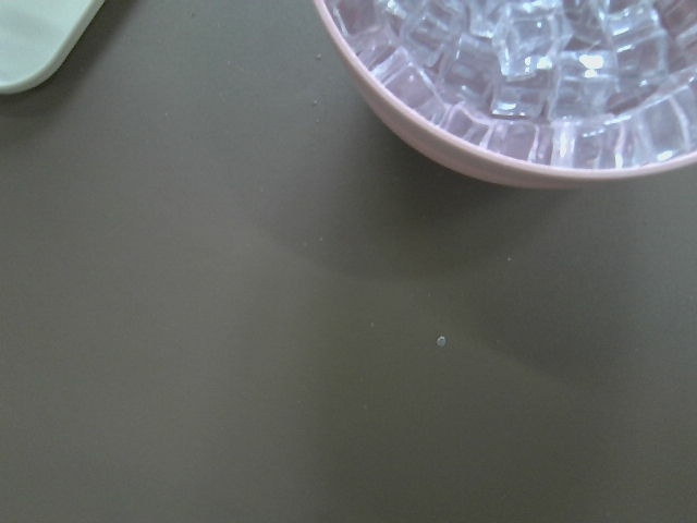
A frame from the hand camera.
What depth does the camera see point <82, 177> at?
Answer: approximately 27.6 cm
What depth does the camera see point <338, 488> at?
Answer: approximately 25.0 cm
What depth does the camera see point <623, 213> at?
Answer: approximately 27.4 cm
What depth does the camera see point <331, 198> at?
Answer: approximately 27.5 cm
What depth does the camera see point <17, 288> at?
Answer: approximately 26.6 cm
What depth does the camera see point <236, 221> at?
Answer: approximately 27.3 cm
